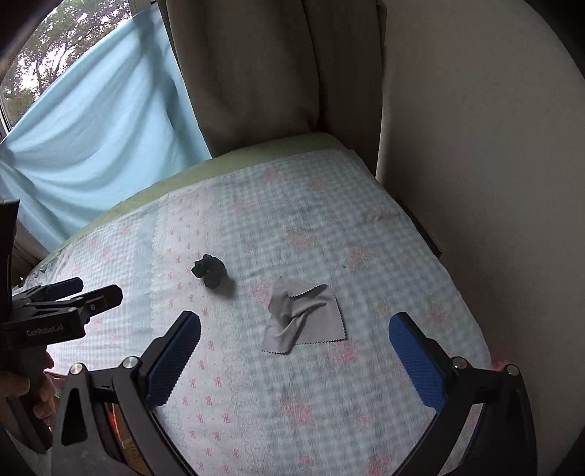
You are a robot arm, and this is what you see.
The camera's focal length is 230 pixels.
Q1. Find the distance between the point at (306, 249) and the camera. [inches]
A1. 15.4

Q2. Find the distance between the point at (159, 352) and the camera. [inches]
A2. 2.9

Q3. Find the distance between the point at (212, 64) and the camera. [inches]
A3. 15.8

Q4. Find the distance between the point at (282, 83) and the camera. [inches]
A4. 18.7

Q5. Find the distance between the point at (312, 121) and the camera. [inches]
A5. 24.1

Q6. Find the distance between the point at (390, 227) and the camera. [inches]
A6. 15.4

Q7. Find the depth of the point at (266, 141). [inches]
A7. 25.1

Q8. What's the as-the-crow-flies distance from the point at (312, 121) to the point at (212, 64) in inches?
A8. 13.8

